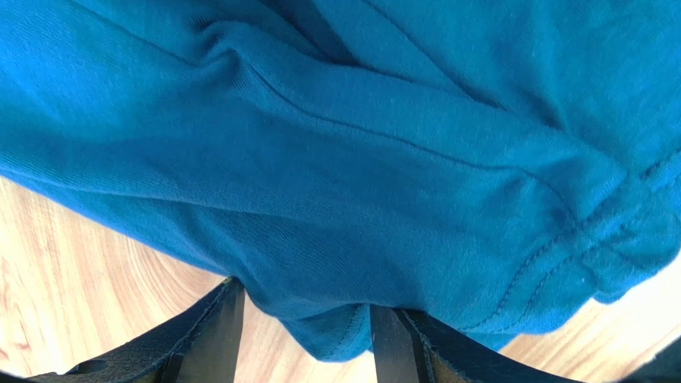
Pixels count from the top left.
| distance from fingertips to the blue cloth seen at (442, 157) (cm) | 7 |
